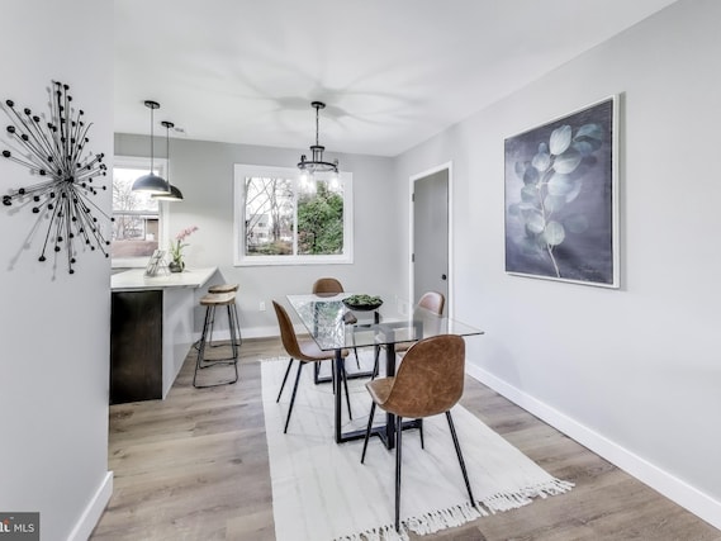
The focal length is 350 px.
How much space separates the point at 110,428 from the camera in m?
2.42

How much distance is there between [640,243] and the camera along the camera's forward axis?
1990 mm

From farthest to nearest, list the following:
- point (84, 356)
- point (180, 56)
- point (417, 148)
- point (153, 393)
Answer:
point (417, 148), point (153, 393), point (180, 56), point (84, 356)

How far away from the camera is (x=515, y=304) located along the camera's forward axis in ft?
9.56

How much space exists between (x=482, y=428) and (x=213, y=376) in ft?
8.05

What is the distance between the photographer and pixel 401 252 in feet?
16.8

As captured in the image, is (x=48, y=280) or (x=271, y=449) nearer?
(x=48, y=280)

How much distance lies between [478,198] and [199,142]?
3435mm

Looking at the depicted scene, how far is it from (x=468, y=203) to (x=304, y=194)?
7.89ft

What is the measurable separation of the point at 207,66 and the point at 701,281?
3267 millimetres

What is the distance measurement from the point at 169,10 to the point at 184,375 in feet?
9.66

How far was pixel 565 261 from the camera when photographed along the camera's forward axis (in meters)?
2.39

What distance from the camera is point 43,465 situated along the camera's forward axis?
4.00ft

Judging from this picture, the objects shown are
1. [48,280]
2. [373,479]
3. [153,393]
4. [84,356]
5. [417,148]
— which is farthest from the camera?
[417,148]

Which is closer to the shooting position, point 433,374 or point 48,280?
point 48,280

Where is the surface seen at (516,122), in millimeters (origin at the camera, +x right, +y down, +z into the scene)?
(1270, -1209, 2858)

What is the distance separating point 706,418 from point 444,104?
283 centimetres

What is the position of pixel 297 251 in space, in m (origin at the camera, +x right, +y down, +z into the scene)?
(-0.90, -0.27, 4.94)

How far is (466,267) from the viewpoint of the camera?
3.53 meters

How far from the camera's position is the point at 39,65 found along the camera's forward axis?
3.88 feet

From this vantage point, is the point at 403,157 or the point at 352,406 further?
the point at 403,157

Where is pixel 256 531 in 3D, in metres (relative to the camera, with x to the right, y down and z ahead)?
(-0.47, 1.19, 1.59)

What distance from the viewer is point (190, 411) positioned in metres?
2.69
